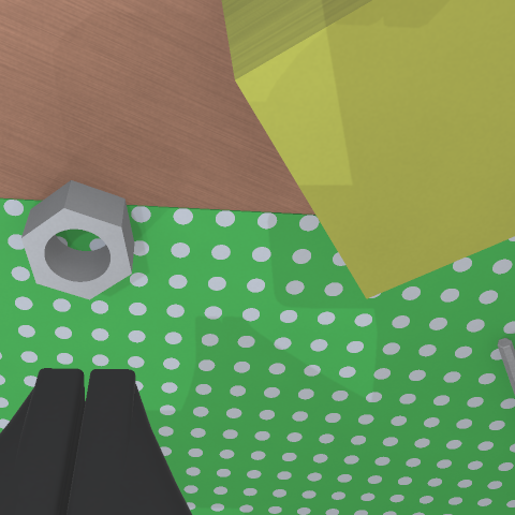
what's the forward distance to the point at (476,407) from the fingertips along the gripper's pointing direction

10.0 cm

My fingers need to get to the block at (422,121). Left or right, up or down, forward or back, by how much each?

right by 5.5 cm; up by 3.6 cm; forward by 3.2 cm

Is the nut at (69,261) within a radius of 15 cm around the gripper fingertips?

yes

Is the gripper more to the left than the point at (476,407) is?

yes

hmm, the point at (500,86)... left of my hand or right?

right

